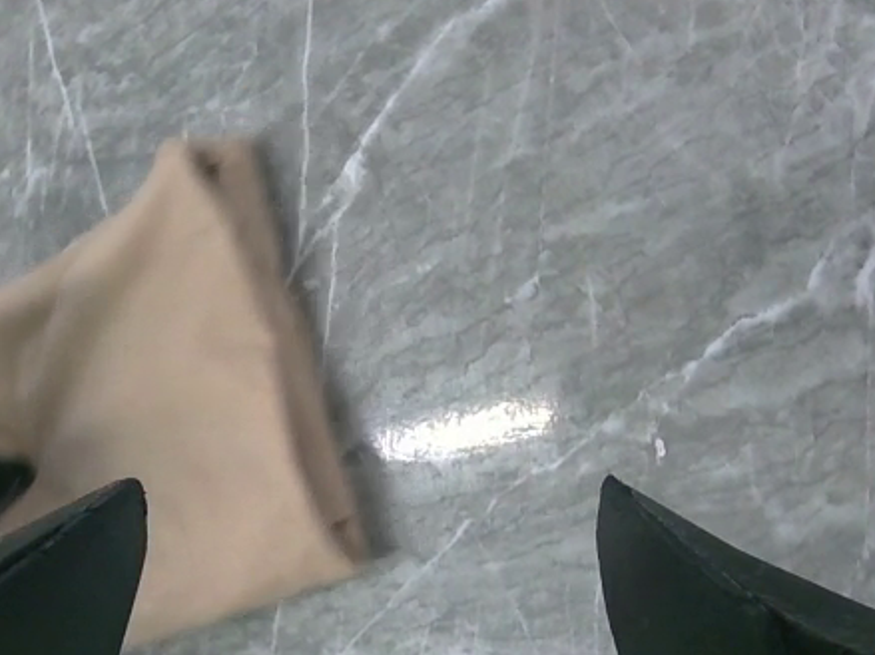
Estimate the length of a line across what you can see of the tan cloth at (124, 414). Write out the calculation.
Physical size ~ 22.0 cm
Edges: (71, 248), (191, 625)
Size in pixels = sqrt((191 - 71)**2 + (625 - 248)**2) = 396 px
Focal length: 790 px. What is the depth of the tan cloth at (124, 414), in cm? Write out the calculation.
Depth = focal length * physical size / size in pixels = 790 * 22.0 / 396 = 43.9 cm
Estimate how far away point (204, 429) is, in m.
0.39
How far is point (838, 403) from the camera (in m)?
0.27
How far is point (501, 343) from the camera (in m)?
0.33
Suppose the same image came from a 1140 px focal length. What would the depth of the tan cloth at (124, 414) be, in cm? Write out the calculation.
Depth = focal length * physical size / size in pixels = 1140 * 22.0 / 396 = 63.3 cm
